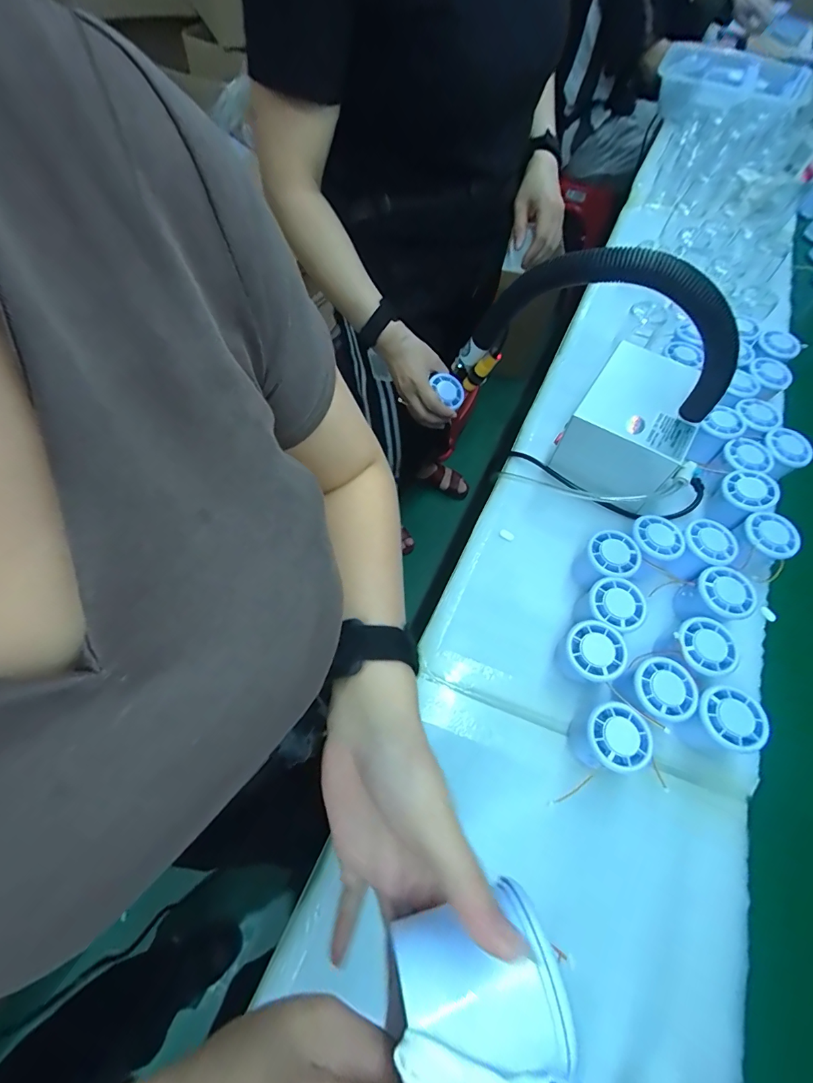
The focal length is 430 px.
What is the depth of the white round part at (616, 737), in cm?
40.0
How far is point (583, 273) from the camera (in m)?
0.432
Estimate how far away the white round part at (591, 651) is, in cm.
43.1
